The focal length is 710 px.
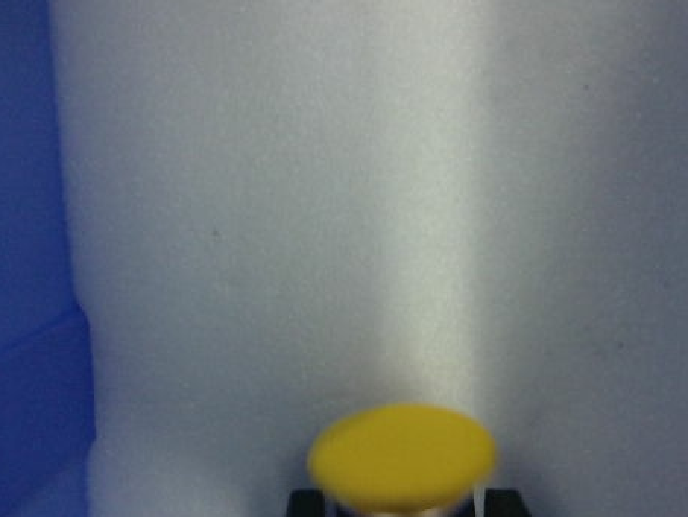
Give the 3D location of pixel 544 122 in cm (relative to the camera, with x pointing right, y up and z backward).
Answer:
(4.4, 3.0, -15.5)

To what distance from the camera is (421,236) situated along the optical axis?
0.161m

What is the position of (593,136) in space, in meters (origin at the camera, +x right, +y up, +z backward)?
(0.055, 0.027, -0.155)

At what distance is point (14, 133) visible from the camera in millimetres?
139

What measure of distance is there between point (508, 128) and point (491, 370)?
5.5 cm

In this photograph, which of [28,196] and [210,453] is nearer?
[28,196]

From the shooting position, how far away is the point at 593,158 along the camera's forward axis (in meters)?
0.156

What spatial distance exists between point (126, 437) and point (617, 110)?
0.135 meters

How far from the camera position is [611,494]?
0.543 feet

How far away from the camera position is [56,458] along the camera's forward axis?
0.151 meters

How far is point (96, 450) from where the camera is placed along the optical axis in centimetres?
16.9

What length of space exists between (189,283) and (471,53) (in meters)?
0.081

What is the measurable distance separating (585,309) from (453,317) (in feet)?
0.098

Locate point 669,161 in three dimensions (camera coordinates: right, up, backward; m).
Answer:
(0.071, 0.021, -0.155)

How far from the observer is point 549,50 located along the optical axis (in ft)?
0.503

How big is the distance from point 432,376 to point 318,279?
1.38 inches

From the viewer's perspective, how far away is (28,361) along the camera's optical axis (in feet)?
0.460

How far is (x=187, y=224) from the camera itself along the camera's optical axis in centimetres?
16.1

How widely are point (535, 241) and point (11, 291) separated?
0.362 ft

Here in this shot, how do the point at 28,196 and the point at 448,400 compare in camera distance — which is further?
the point at 448,400
